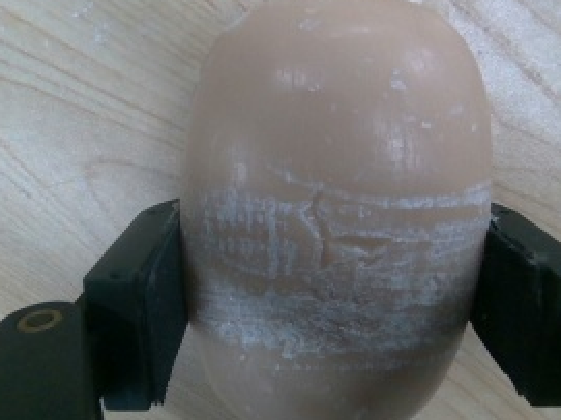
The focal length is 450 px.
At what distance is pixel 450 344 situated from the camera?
0.254ft

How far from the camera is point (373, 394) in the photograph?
0.075 metres

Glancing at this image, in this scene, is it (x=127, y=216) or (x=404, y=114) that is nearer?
(x=404, y=114)

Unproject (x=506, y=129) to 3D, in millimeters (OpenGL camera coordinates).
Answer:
(48, 17, -94)

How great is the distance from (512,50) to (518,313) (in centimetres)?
5.2

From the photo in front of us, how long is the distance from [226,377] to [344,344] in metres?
0.022

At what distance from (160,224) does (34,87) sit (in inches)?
1.82

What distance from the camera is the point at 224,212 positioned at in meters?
0.069

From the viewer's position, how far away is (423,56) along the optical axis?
64 mm

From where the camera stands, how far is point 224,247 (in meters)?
0.070

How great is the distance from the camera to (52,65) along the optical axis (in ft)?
0.316

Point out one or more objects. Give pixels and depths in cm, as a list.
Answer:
- beige oval soap bar (338,176): 6.4 cm

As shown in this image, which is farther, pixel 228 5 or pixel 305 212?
pixel 228 5

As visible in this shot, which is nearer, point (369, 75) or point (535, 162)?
point (369, 75)

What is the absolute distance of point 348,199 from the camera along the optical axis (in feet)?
0.210

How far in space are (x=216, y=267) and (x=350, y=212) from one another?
2.3 cm

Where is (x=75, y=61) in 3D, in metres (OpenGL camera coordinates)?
(-0.043, 0.031, -0.096)

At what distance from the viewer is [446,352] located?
0.077 metres
